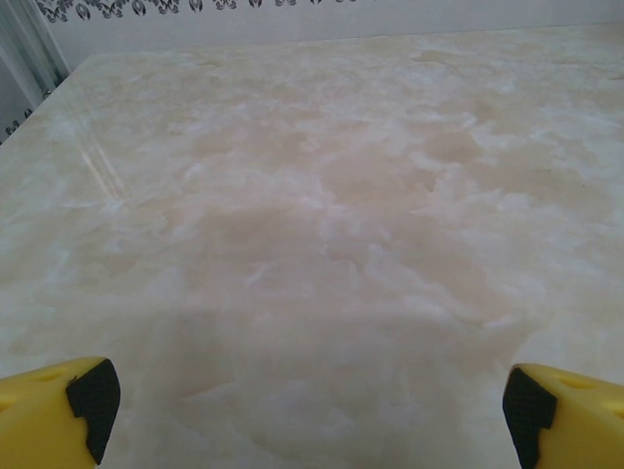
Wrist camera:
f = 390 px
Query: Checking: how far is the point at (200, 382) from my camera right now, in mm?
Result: 166 millimeters.
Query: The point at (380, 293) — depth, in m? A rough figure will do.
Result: 0.19 meters.
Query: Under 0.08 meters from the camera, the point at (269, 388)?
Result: Nope.
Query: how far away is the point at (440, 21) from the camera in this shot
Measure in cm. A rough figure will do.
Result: 39 centimeters.
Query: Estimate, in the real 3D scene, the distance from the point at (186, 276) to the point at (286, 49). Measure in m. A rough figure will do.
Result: 0.29 meters.
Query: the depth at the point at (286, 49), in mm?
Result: 400 millimeters.
